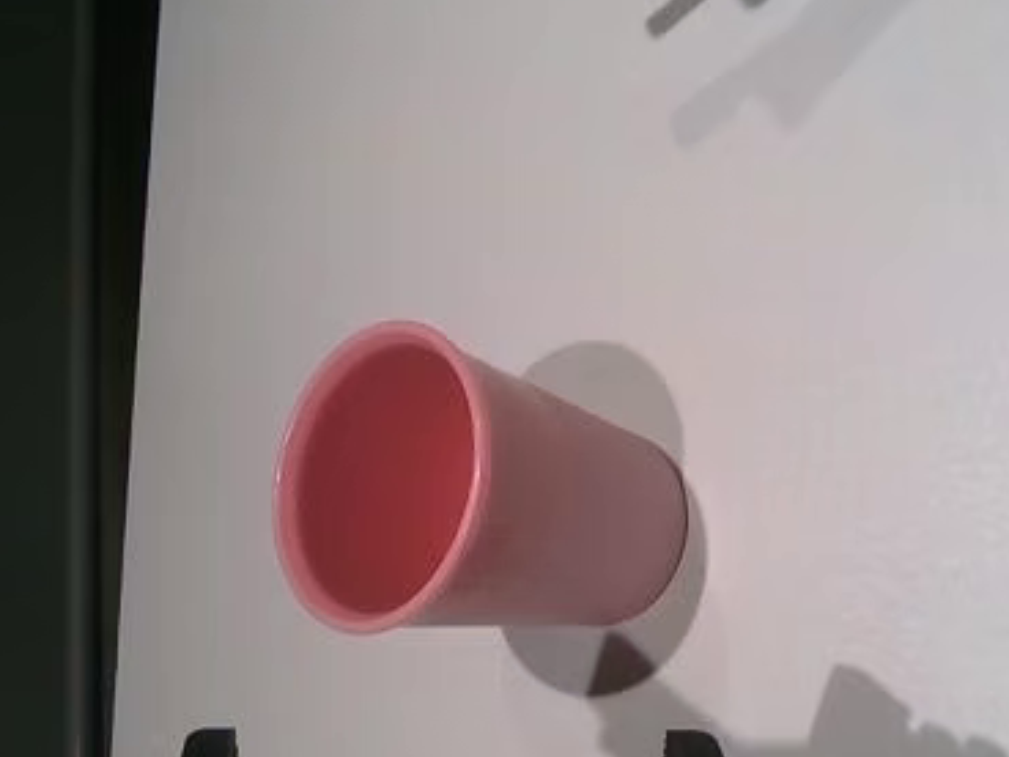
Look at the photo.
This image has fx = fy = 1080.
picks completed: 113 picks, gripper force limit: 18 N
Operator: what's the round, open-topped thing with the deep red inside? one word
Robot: Cup
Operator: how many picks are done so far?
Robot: 113 picks have been completed.
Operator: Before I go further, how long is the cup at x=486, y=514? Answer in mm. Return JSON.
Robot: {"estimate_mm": 101}
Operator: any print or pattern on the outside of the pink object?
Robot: No, its outside is plain with no visible print or pattern.
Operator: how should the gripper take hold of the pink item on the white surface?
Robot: Grip its sides gently and keep the open end up in case there's something inside.
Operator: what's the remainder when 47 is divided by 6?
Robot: The remainder is 5, since 6 times 7 is 42.
